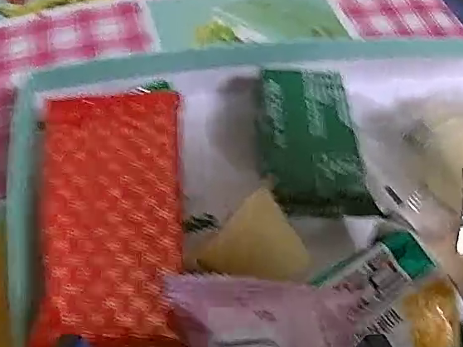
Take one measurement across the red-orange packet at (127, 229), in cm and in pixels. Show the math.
Real span: about 5.3 cm
Edges: (40, 232), (182, 228)
Span in the image = sqrt((182 - 40)^2 + (232 - 228)^2) = 142 px
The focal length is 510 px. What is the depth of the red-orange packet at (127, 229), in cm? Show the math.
Distance from the camera = focal length * real span / span in the image = 510 * 5.3 / 142 = 19.0 cm
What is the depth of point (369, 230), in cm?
22.8
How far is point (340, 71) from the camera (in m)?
0.264
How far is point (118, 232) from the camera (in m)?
0.183
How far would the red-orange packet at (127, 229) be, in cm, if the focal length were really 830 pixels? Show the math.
Distance from the camera = focal length * real span / span in the image = 830 * 5.3 / 142 = 31.0 cm
